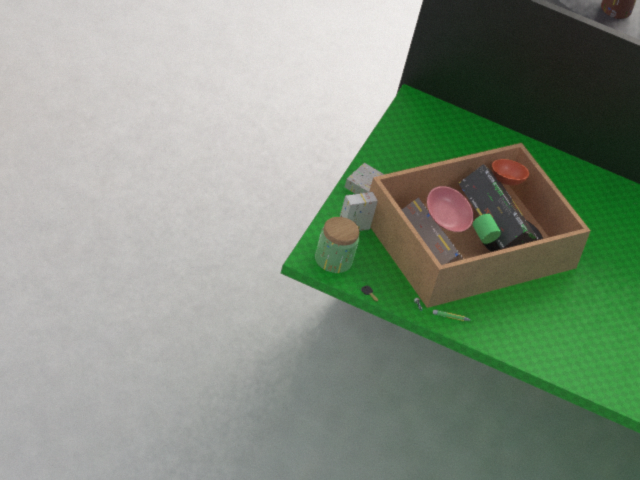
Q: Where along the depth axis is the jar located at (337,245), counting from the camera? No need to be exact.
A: Its depth is about 5.0 m.
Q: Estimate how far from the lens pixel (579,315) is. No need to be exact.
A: Depth: 5.1 m.
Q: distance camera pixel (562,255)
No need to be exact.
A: 5.2 m.
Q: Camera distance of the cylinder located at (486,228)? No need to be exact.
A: The cylinder located at (486,228) sits about 5.1 m away.
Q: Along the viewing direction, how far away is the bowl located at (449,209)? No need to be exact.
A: It's about 5.1 m away.
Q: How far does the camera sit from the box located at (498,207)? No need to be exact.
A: 5.2 m from the camera.
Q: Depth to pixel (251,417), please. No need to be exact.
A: It's roughly 5.7 m from the lens.
